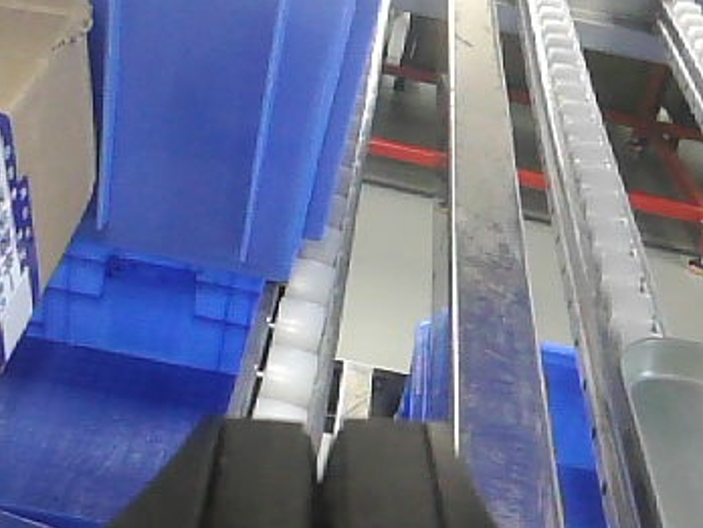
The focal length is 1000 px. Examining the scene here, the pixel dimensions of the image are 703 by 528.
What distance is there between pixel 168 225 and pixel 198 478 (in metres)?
0.356

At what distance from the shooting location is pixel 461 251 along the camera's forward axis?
1.575ft

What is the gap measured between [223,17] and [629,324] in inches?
9.69

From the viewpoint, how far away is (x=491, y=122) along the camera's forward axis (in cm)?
64.2

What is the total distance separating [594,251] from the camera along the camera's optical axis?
21.91 inches

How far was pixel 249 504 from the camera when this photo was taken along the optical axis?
0.097 m

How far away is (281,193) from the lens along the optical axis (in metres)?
0.431

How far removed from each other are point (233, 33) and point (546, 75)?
47.1 cm

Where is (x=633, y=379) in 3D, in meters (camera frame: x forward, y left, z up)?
(0.449, -0.124, -0.051)

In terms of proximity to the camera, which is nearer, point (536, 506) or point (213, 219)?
point (536, 506)

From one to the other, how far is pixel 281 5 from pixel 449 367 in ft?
0.522

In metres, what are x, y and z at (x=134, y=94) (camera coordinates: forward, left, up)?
(0.409, 0.090, 0.070)

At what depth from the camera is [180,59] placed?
0.399 m

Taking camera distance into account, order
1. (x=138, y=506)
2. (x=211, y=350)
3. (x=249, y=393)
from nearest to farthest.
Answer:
(x=138, y=506), (x=249, y=393), (x=211, y=350)

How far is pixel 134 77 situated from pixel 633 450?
25.4 cm

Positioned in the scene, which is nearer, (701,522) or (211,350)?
(701,522)

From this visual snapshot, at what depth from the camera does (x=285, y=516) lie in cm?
9.5

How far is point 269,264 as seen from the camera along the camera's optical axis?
0.456m

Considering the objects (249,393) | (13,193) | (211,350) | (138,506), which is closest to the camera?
(138,506)

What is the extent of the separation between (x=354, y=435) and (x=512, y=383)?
0.298m

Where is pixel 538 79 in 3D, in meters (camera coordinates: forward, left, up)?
(0.818, -0.150, 0.149)

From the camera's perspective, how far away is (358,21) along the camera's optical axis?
0.394 m

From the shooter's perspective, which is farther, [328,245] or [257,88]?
[328,245]
